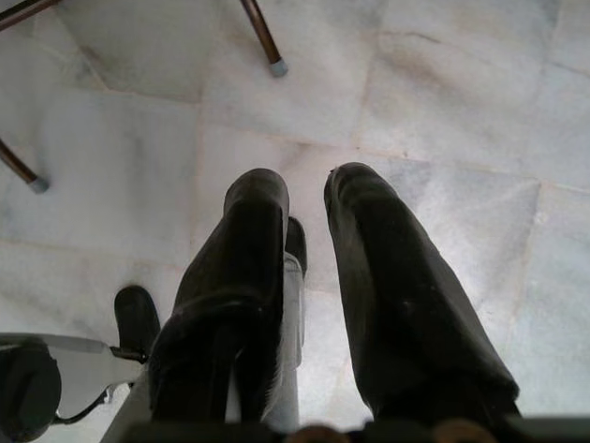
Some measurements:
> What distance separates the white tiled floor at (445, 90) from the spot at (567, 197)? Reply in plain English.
My estimate is 0.280 m.
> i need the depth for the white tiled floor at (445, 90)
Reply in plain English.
Roughly 0.642 m.
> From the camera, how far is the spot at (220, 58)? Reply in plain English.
0.646 m.
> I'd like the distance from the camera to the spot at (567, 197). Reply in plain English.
Around 0.644 m.
